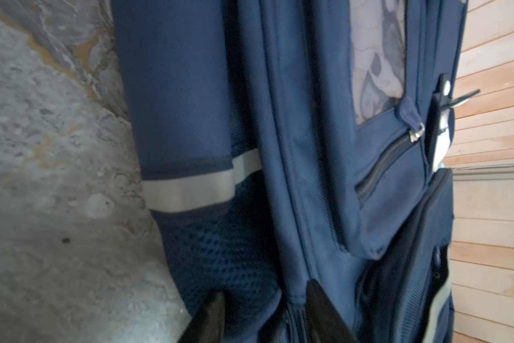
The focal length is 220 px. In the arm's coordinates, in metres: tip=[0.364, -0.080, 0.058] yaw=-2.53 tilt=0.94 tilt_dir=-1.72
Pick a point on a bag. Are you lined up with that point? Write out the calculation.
Bag: at (287, 73)
Spot straight below the gripper: (263, 293)
Gap right in the image: about -0.019 m, ignoring height (the point only appears right of the landing spot because of the viewpoint)
Gap up in the image: about 0.076 m
Image right, in the arm's axes = (cos(yaw), sin(yaw)) = (cos(-2.53), sin(-2.53)) = (-0.819, -0.574)
Image up, in the arm's axes = (-sin(yaw), cos(yaw)) = (0.574, -0.819)
Move = gap right * image right + gap up * image up = -0.019 * (-0.819, -0.574) + 0.076 * (0.574, -0.819) = (0.059, -0.051) m
New position = tip + move = (0.364, -0.080) + (0.059, -0.051) = (0.423, -0.131) m
Distance to move = sqrt(0.059^2 + (-0.051)^2) = 0.078 m
Lined up (within 0.02 m)? 0.078 >= 0.02, so no
